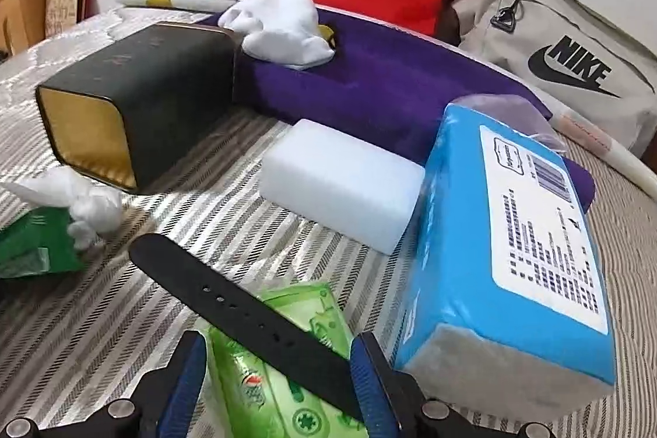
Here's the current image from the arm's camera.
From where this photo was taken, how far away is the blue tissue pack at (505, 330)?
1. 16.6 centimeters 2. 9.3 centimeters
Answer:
2
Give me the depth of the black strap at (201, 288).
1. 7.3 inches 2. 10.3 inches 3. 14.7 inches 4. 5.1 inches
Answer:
4
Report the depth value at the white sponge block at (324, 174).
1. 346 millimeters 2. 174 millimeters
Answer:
2
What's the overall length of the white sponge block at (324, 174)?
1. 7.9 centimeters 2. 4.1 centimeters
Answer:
1
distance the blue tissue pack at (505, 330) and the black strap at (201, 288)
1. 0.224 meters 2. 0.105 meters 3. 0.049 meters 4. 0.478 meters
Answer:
2
